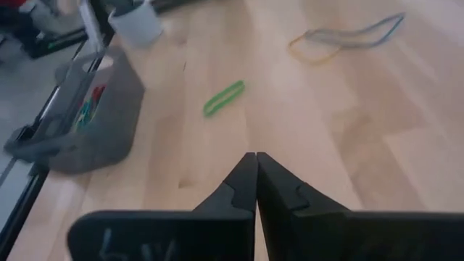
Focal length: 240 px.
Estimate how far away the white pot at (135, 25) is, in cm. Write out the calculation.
Actual size ≈ 9.2 cm
Edges: (118, 34), (155, 15)
Size in the image = √((155 − 118)² + (34 − 15)²) = 42 px
Depth = focal length × actual size / size in the image = 240 × 9.2 / 42 = 52.6 cm
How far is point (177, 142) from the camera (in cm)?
32.7
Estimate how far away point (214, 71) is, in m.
0.406
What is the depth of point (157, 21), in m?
0.553
